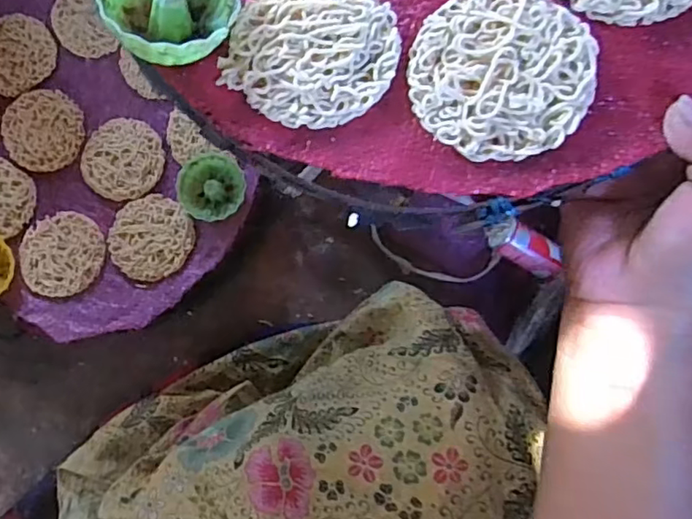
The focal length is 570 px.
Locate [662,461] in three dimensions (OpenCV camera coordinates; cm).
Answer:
(13.4, 8.6, 28.1)

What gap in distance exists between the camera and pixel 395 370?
41.4 centimetres

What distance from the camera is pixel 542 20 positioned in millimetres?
255

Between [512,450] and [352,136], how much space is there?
0.751 ft

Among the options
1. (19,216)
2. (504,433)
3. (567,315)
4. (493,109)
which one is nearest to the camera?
(493,109)

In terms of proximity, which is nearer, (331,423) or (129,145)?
(331,423)

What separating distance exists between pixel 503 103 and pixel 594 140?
43 millimetres

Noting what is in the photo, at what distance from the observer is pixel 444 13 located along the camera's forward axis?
10.34 inches

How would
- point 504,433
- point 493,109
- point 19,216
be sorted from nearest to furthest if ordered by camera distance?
point 493,109 < point 504,433 < point 19,216

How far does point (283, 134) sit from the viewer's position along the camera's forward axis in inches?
10.07

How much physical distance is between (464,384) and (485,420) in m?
0.024

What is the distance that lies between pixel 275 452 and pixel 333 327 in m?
0.171

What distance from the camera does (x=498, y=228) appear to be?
54.9cm

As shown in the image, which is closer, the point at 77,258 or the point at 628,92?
the point at 628,92

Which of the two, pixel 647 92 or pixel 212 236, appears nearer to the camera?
pixel 647 92

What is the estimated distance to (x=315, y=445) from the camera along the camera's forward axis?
393 mm

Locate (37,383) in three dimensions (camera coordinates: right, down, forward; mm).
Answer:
(-305, 122, 534)

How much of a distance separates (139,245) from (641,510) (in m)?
0.403

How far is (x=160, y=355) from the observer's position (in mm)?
542

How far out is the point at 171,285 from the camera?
50.7cm

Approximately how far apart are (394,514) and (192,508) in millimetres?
142

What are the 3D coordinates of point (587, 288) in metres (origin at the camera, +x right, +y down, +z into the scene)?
(0.104, 0.012, 0.277)

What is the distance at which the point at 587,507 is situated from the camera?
0.293 meters
